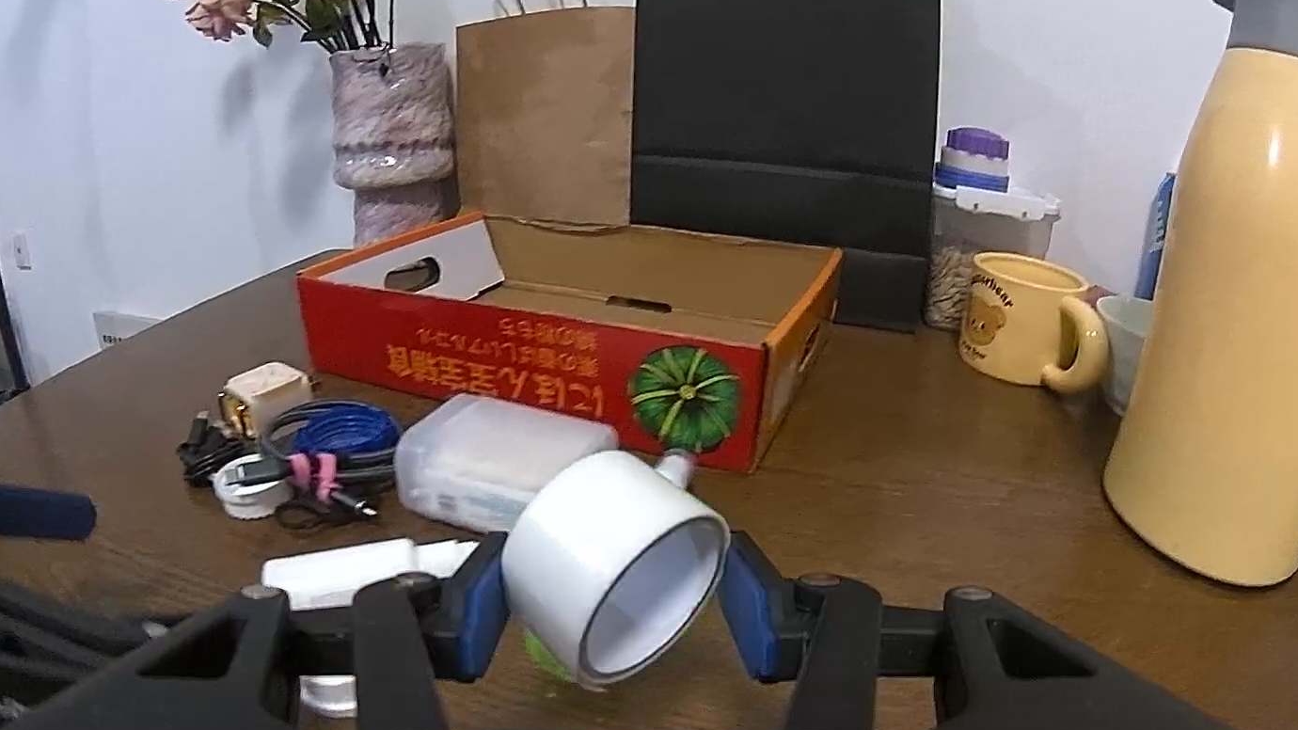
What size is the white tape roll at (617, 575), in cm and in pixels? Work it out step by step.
Actual size ≈ 3.8 cm
Edge pixels: (541, 641), (677, 486)
Size in pixels = √((677 − 541)² + (641 − 486)²) = 206 px
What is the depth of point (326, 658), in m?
0.09
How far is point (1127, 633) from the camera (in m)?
0.23
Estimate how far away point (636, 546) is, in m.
0.11
